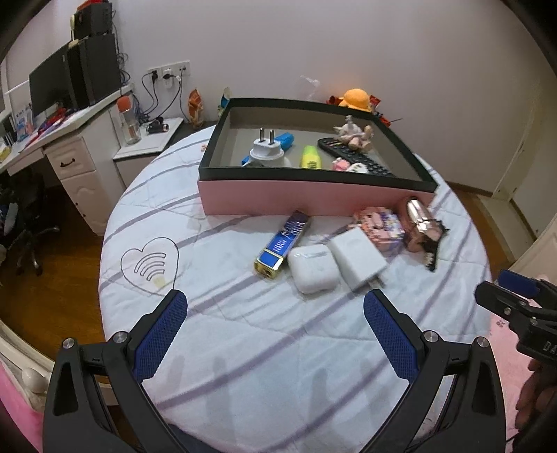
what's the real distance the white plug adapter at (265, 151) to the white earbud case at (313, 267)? 5.0 inches.
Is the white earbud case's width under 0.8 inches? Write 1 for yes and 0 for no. 0
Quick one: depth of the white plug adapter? 8.4 inches.
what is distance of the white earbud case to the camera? 6.9 inches.
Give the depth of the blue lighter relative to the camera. 7.6 inches.
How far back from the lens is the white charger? 7.1 inches.
